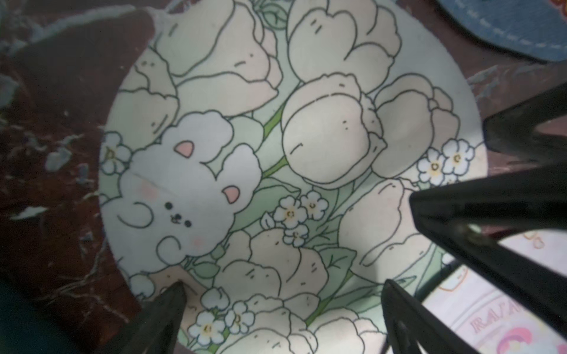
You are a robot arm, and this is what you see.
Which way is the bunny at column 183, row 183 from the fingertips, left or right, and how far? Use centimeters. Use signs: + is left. +4
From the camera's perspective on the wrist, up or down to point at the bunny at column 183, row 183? up
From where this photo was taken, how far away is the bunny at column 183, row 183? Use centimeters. 9
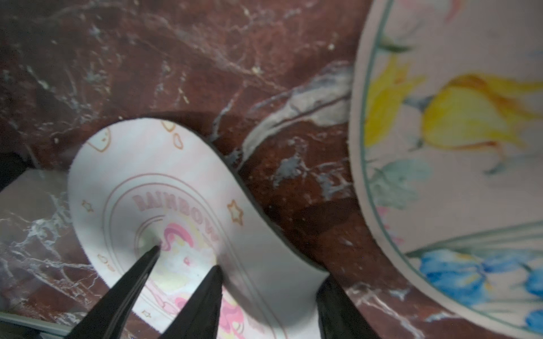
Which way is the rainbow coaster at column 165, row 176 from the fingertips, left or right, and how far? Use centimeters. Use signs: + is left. +5
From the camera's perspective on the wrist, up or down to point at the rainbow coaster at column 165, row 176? up
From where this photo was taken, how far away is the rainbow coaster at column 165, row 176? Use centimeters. 9
